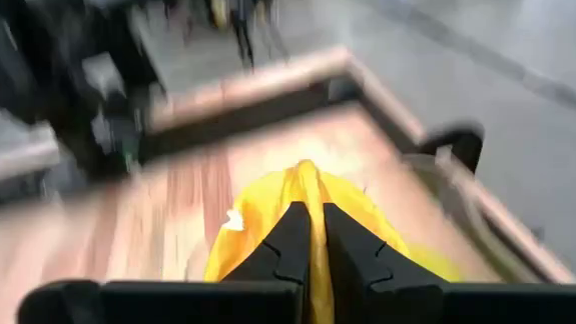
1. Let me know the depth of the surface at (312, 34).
302.3 cm
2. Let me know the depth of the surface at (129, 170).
42.0 cm
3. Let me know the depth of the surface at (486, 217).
27.8 cm
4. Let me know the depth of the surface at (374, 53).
250.8 cm
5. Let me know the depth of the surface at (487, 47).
224.9 cm
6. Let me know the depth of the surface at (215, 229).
34.2 cm
